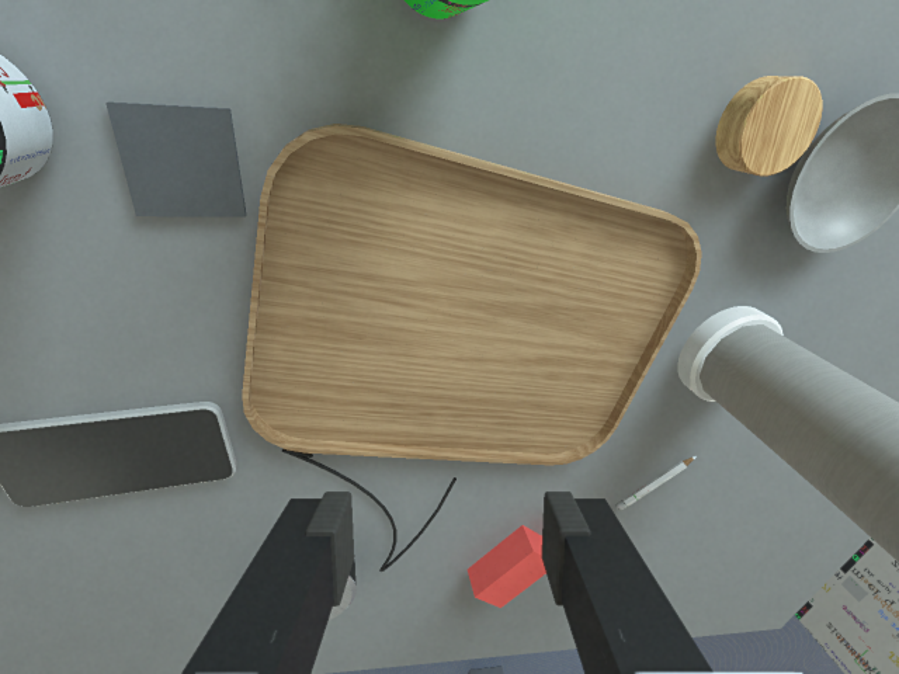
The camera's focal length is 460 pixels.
In the wrist camera view, aligning the jaws with the block at column 507, row 567 takes a move of 6.0 cm right and 24.8 cm down.
In the wrist camera view, aligning the jaws with the cylinder at column 769, row 124 takes a move of 20.6 cm right and 14.8 cm up.
In the wrist camera view, aligning the jaws with pixel column 179, row 229 takes a move of 15.8 cm left and 8.1 cm up.
In the wrist camera view, aligning the jaws with the bowl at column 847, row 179 takes a move of 30.6 cm right and 12.2 cm up.
In the wrist camera view, aligning the jaws with the tray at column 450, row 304 takes a move of 0.2 cm right and 3.1 cm up.
In the wrist camera view, aligning the jaws with pixel column 479, row 278 takes a move of 2.3 cm right and 4.9 cm up.
